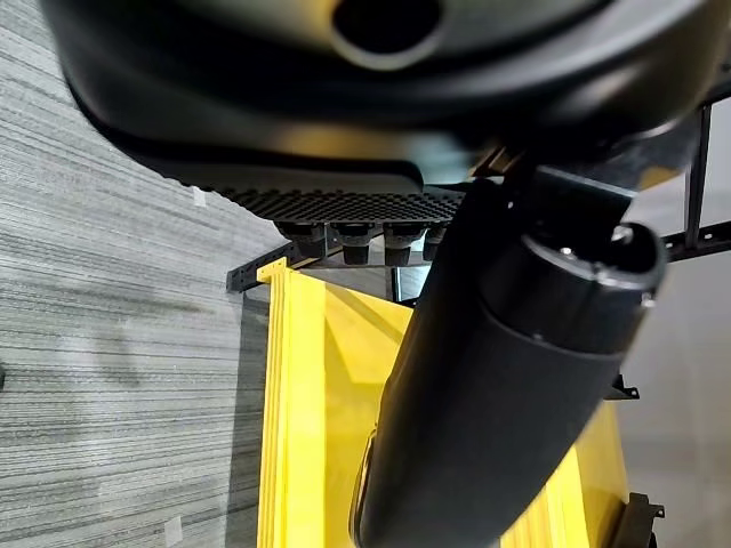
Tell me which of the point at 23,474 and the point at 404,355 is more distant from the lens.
point at 23,474
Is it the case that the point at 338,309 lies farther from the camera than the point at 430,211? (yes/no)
Yes
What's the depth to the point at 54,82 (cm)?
53.4
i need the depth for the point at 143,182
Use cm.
61.6
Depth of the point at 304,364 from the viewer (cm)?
60.2
